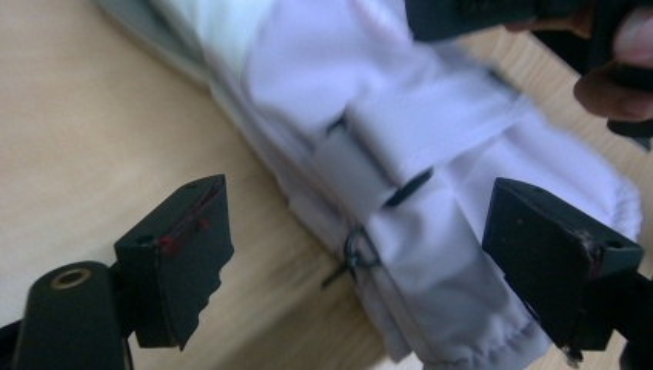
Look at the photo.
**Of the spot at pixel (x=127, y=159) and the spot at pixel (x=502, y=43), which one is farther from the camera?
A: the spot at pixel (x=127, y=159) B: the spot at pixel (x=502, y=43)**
B

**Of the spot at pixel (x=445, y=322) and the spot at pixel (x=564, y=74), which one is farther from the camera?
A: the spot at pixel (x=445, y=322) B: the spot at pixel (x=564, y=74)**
B

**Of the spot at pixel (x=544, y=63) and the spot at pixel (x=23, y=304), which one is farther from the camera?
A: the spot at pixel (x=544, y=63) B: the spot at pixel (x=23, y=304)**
A

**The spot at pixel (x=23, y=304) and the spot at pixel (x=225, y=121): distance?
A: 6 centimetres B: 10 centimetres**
B

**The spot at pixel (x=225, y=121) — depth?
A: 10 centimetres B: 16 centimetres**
B

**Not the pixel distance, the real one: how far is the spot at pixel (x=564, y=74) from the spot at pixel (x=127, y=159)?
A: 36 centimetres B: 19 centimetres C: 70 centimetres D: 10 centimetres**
A

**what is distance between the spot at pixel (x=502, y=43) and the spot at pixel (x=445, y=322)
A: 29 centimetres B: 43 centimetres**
A

